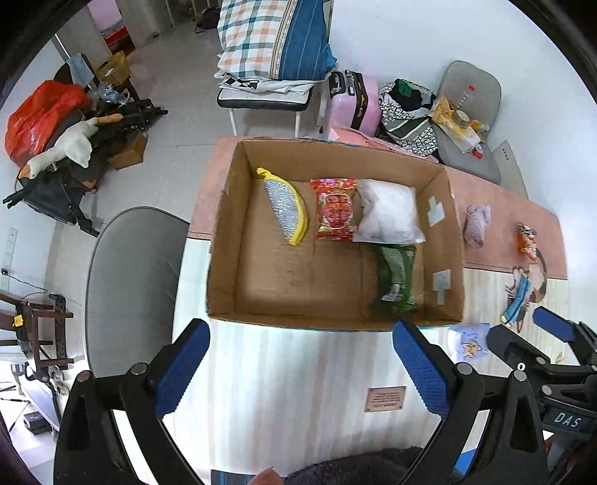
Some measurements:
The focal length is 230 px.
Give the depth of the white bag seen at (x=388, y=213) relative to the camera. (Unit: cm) Approximately 32.8 centimetres.
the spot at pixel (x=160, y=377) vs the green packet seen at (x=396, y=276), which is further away The green packet seen at (x=396, y=276).
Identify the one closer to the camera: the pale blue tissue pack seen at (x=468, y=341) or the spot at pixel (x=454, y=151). The pale blue tissue pack seen at (x=468, y=341).
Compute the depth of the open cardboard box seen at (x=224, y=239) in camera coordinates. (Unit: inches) Approximately 11.6 inches.
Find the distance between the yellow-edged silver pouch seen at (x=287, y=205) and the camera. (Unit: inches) Approximately 13.8 inches.
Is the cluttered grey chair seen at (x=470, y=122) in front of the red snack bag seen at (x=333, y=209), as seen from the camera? Nope.
